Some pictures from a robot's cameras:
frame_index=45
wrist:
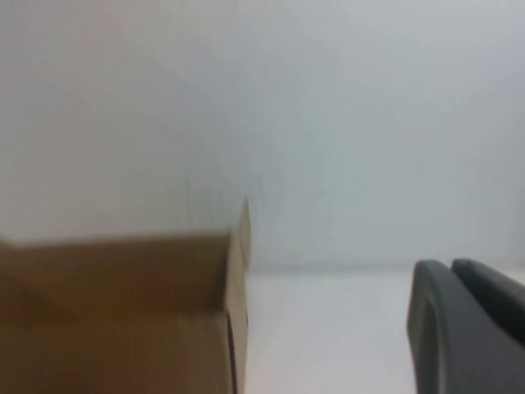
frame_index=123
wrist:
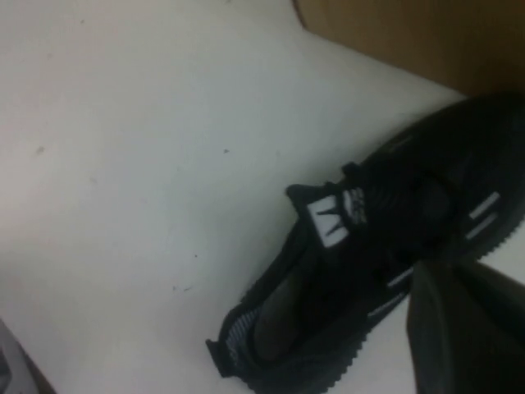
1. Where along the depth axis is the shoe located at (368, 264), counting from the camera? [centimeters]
approximately 32 cm
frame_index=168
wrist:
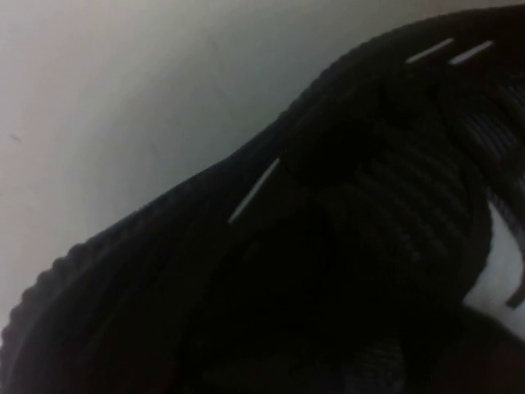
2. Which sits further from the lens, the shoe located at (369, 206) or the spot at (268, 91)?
the spot at (268, 91)
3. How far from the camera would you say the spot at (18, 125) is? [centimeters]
approximately 24 cm
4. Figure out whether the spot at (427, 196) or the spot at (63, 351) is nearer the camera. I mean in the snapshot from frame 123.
the spot at (427, 196)
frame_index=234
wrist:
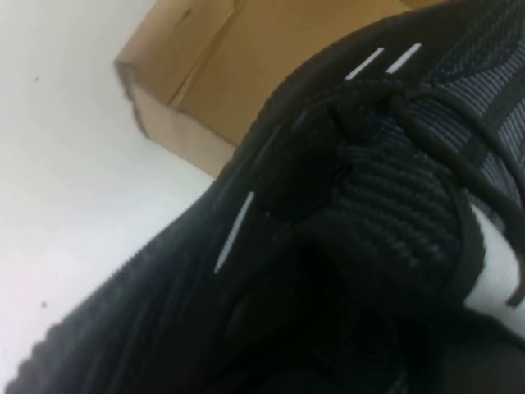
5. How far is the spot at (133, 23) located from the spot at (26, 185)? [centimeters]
approximately 15 cm
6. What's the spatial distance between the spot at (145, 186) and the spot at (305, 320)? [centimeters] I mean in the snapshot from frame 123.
approximately 20 cm
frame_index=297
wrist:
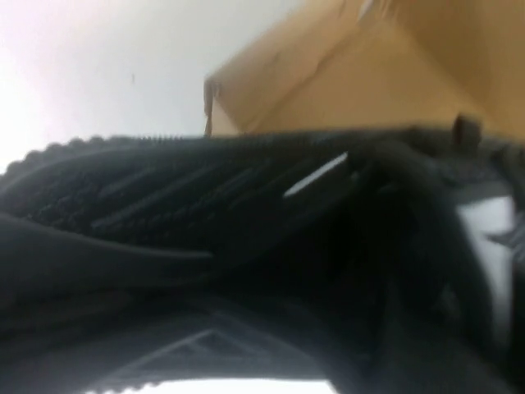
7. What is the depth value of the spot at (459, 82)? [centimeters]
approximately 41 cm
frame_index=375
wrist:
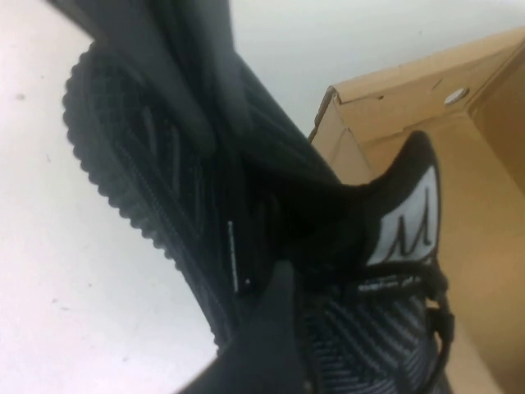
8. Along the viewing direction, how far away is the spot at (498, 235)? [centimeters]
approximately 48 cm
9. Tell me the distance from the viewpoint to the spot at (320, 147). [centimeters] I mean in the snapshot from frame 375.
approximately 44 cm
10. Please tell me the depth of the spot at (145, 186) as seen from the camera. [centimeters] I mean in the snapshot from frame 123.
approximately 45 cm
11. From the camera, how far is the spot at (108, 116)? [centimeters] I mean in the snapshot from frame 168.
approximately 24 cm
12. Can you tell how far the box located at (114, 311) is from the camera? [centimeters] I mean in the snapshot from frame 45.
approximately 60 cm
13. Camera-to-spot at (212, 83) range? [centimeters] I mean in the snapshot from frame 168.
approximately 24 cm
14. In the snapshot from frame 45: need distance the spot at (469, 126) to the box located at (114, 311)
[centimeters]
approximately 49 cm
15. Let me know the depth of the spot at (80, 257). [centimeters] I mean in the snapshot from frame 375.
approximately 45 cm
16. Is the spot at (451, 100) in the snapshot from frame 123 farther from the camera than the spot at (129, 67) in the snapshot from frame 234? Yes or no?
yes
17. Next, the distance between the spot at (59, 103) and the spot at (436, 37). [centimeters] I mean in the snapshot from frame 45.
approximately 46 cm
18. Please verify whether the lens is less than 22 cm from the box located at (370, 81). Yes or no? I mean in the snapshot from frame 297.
no
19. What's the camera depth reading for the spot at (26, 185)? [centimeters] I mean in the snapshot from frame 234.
approximately 36 cm
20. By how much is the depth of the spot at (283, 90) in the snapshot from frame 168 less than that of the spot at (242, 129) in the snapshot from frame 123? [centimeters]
20 cm
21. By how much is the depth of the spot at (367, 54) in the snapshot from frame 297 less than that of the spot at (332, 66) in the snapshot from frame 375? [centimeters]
12 cm
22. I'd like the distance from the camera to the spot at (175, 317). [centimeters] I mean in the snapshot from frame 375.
approximately 43 cm
